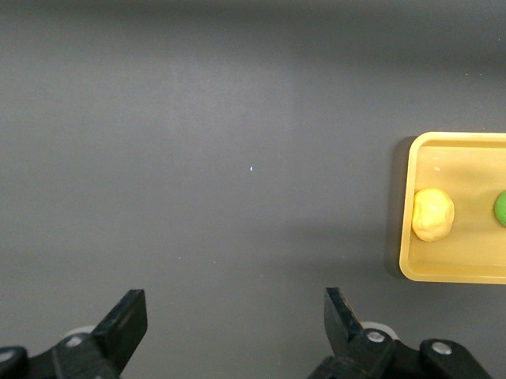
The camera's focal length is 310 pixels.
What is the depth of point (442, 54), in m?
0.521
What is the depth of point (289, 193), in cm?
56.0
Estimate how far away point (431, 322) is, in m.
0.578
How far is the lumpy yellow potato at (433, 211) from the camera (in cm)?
53.8
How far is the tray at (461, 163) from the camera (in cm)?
54.7
